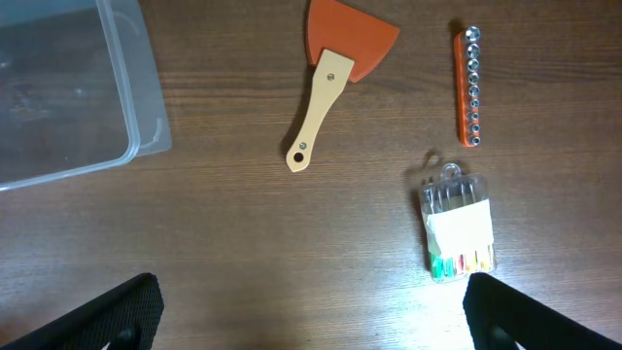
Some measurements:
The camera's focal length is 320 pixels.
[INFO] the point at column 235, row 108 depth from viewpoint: 343 millimetres.
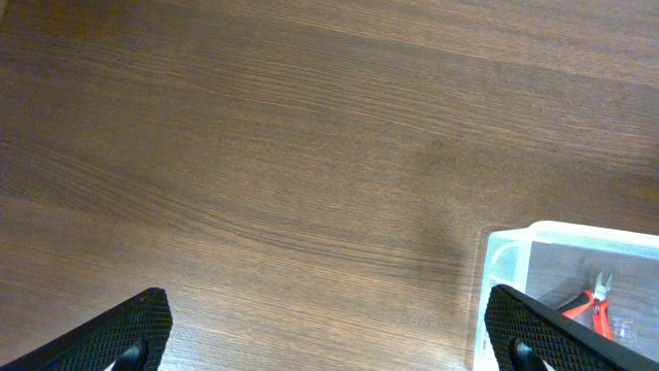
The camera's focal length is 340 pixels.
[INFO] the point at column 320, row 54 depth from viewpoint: 410 millimetres.
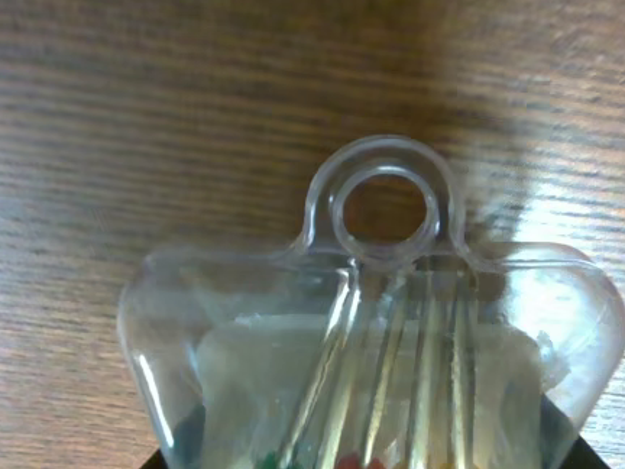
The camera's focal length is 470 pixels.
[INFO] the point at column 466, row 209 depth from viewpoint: 87 millimetres.
